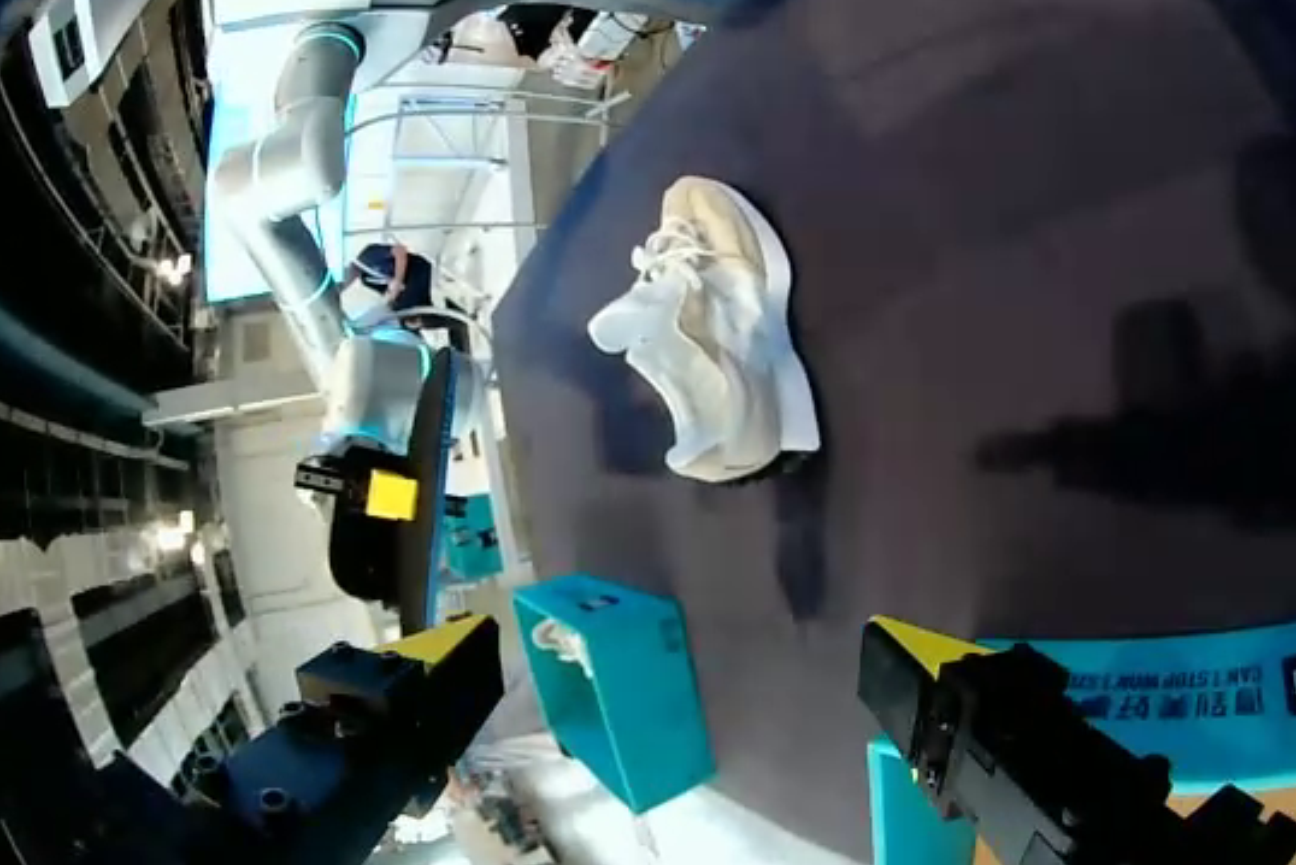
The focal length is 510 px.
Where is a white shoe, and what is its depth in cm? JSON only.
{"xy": [699, 324], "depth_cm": 37.6}
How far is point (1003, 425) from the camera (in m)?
0.284
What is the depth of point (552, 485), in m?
0.978
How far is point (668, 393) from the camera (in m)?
0.441
